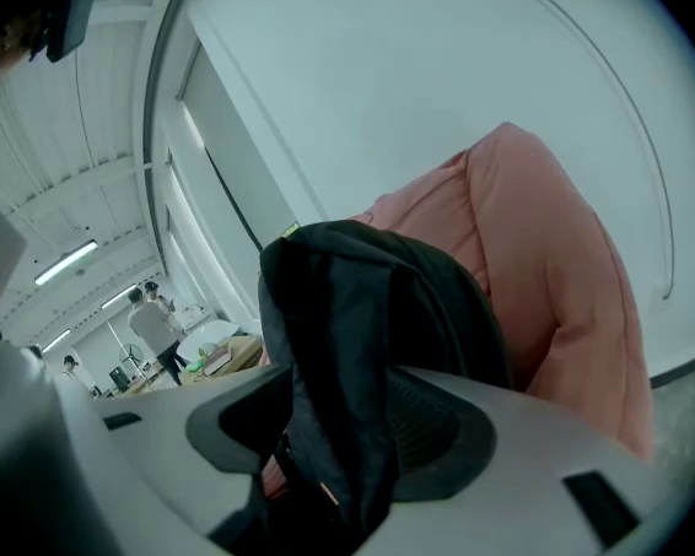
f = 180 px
Question: What's the camera depth reading for the point at 306,150? Reply in plain English.
Answer: About 17.7 in from the camera.

Question: What is the depth value of the point at 256,338? Reply in plain English.
Answer: 35.5 in or so.

Question: The point at 176,184 is how far from the camera? Reply in plain English.
Answer: Roughly 60.2 in.

Question: how about the point at 232,241, is it farther than 19 in from the camera
Write 1 for yes and 0 for no.
Answer: 1

Question: Estimate, in the real 3D scene, the distance from the point at 176,184 to the point at 306,150. Reply in plain English.
Answer: 90.4 in or so.

Question: how much behind the point at 381,178 is the point at 229,187
Reply in plain English.
Answer: The point at 229,187 is farther by 27.1 in.

Question: distance from camera to the point at 181,146? Reply in plain English.
Answer: Its depth is about 34.3 in.

